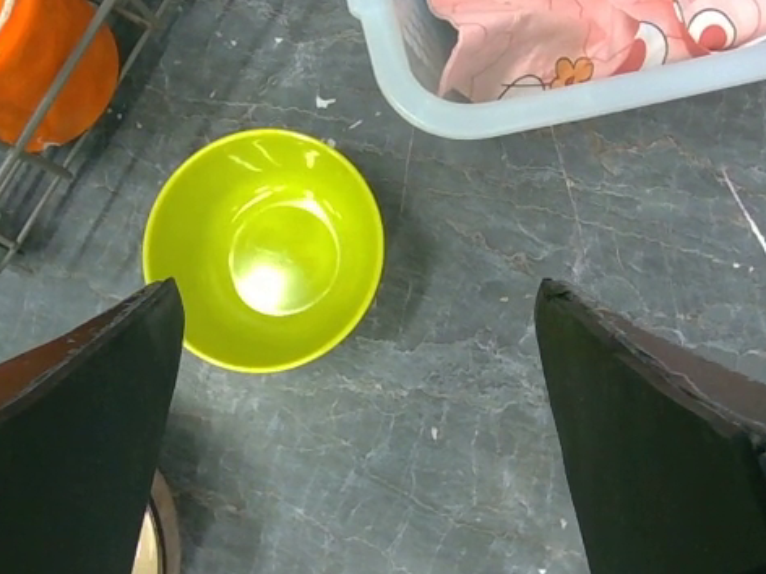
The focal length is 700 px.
<question>Does a leftward nudge carry the thin white scratch at (757, 234) toward the centre or away from the centre of the image?</question>
<answer>toward the centre</answer>
<question>What sign is the lime-green bowl at (265, 221)'s horizontal offset from centre if leftward counts as positive, positive or negative?</question>
<answer>positive</answer>
